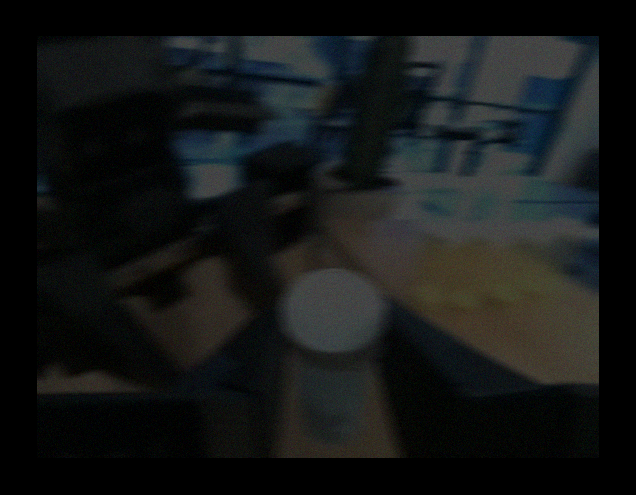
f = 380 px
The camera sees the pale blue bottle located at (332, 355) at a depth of 9 centimeters.
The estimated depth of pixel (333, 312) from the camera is 9 centimeters.
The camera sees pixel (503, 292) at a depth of 30 centimeters.
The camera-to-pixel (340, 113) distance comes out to 228 centimeters.
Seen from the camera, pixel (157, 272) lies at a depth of 16 centimeters.
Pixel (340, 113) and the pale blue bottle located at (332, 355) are 235 centimeters apart.
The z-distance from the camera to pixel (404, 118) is 238 centimeters.
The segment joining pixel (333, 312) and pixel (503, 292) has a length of 25 centimeters.
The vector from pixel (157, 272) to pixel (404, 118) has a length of 243 centimeters.
